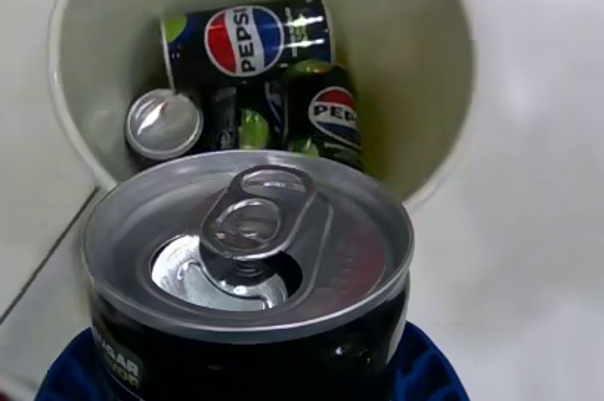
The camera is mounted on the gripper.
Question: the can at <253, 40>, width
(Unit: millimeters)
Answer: 49

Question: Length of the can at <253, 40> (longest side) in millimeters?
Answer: 106

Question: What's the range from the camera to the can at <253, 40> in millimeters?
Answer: 357

